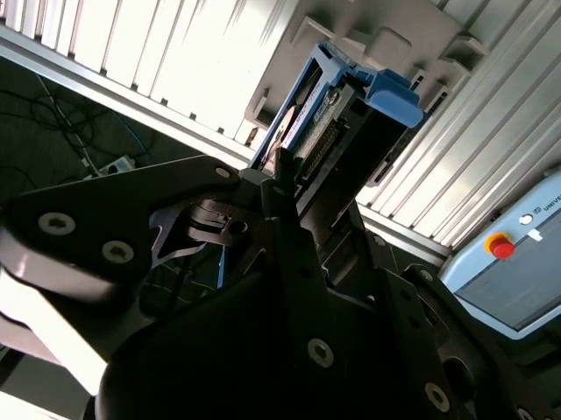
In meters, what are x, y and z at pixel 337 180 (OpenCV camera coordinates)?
(0.022, -0.011, 0.134)

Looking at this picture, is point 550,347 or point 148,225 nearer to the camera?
point 148,225

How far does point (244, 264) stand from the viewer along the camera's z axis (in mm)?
100

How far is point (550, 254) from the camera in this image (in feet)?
1.69

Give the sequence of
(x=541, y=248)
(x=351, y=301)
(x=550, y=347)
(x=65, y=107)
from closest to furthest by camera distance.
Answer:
(x=351, y=301) < (x=541, y=248) < (x=65, y=107) < (x=550, y=347)

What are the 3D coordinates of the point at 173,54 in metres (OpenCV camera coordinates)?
(-0.127, -0.186, 0.416)

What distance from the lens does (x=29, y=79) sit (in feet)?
4.09

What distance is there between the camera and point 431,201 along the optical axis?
0.51 metres

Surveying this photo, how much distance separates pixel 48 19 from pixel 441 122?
49.5 centimetres

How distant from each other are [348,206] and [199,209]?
0.06 m

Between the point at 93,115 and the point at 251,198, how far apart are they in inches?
56.33

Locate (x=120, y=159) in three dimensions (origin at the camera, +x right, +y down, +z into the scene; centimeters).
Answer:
(-64.2, -19.7, 139.3)

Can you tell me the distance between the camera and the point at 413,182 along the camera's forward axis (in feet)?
1.63

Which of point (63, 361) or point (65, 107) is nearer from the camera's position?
point (63, 361)

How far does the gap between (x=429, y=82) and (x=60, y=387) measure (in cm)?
112.4

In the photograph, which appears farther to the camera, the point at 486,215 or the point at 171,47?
the point at 486,215

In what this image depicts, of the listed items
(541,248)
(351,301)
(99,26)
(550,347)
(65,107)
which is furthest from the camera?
(550,347)

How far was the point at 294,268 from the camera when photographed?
8.6 centimetres

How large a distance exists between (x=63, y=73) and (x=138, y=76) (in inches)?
3.66

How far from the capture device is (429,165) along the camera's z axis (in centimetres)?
48.2

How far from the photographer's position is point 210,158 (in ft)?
0.38

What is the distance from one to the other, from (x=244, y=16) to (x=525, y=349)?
7.552ft

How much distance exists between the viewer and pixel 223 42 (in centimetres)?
40.9
